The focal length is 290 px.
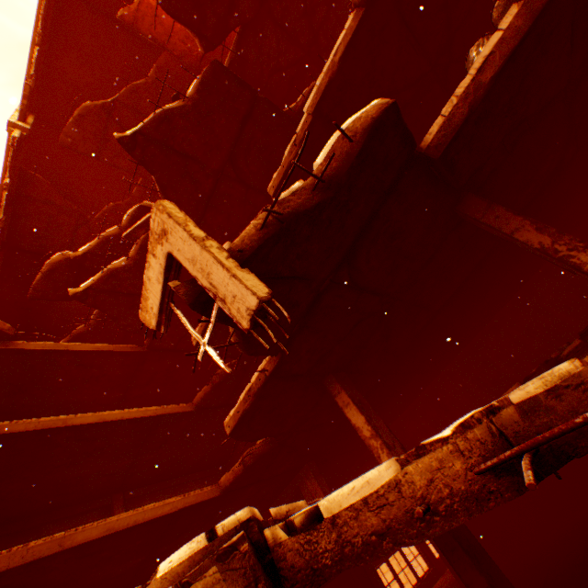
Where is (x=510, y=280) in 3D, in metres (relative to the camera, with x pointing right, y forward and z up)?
(7.50, 10.19, 0.46)

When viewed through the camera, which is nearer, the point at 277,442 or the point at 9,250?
the point at 277,442

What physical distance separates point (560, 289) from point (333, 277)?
1010cm

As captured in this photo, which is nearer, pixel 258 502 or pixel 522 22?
pixel 522 22

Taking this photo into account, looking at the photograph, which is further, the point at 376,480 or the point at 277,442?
the point at 277,442

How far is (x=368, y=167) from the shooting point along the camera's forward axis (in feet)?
12.5

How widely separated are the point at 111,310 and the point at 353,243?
29.6ft

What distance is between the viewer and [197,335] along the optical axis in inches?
126

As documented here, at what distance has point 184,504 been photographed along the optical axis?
8102 millimetres

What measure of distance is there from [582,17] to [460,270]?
489 cm

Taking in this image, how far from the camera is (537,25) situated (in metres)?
3.73

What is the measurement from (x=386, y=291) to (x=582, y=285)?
8.47 meters

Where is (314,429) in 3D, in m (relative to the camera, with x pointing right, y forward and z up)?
(0.67, 9.55, -4.40)

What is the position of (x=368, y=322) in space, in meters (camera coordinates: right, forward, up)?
(1.76, 6.93, -0.68)

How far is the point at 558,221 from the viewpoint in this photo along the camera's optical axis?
29.8 feet

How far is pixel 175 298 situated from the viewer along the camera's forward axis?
437 inches

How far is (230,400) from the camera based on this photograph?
1153 cm

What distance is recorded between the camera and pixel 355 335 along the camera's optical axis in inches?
277

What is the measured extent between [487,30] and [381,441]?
10180 millimetres

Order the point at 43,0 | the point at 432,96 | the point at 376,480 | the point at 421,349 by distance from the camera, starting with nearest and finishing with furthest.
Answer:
1. the point at 376,480
2. the point at 432,96
3. the point at 421,349
4. the point at 43,0

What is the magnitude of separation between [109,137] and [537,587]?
777 inches

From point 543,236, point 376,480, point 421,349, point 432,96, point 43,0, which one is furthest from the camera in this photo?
point 43,0

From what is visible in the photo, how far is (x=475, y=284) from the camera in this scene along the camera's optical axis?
8805mm
